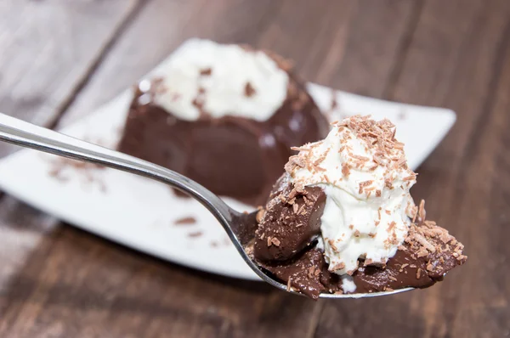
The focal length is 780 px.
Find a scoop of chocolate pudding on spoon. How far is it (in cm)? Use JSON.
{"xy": [351, 217], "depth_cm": 18.4}
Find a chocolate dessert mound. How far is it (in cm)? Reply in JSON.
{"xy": [309, 260], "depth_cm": 19.4}
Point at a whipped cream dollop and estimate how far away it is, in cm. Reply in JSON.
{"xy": [359, 190], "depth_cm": 18.1}
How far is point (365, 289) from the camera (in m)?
0.19
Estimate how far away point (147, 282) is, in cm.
24.5
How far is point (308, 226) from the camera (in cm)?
18.5
